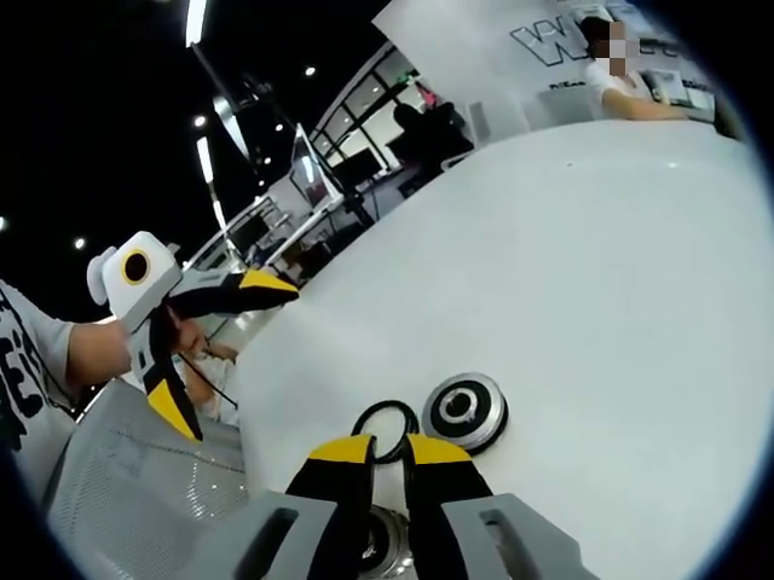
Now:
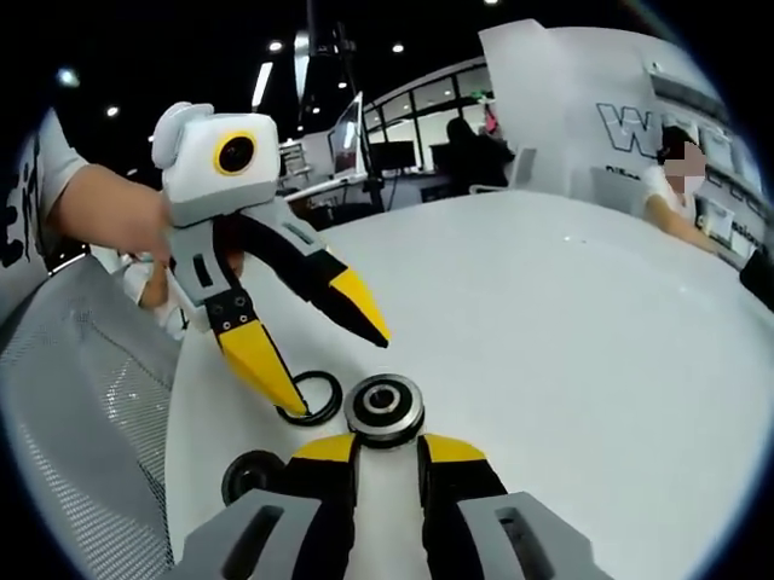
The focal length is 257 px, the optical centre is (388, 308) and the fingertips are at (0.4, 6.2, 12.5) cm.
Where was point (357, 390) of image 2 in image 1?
[430, 405]
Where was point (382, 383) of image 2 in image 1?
[454, 388]
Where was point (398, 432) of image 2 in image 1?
[490, 433]
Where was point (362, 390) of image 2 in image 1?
[435, 403]
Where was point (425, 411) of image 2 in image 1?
[506, 402]
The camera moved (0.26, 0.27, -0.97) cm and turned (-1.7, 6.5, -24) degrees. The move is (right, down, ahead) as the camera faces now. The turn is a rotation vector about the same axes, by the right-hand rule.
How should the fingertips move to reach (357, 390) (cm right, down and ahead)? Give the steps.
Same point in image 1: (430, 405)
Lens distortion: small
Without the rotation = (430, 405) rotated by (1.7, -6.5, 24) degrees = (360, 399)
Disparity in y = 399 − 390 = 9 px, too small to triangulate
Depth ≈ 13.7 cm
Right of the camera ≈ -1.8 cm
Down from the camera ≈ 4.6 cm
Offset = (right, down, depth) − fingertips = (-1.8, 4.6, 13.7) − (0.4, 6.2, 12.5) = (-2.2, -1.6, 1.2) cm
Between the fingers? maybe
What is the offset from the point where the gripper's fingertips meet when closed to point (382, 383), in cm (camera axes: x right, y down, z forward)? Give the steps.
Same point in image 1: (454, 388)
Lens distortion: small
Without the rotation = (454, 388) rotated by (1.7, -6.5, 24) degrees = (389, 392)
Disparity in y = 392 − 383 = 9 px, too small to triangulate
Depth ≈ 13.8 cm
Right of the camera = (x − centre x) × depth ÷ focal length = (382 − 388) × 13.8 ÷ 257 = -0.3 cm
Down from the camera = (y − centre y) × depth ÷ focal length = (383 − 308) × 13.8 ÷ 257 = 4.0 cm
Offset = (right, down, depth) − fingertips = (-0.3, 4.0, 13.8) − (0.4, 6.2, 12.5) = (-0.7, -2.2, 1.3) cm
Between the fingers? no
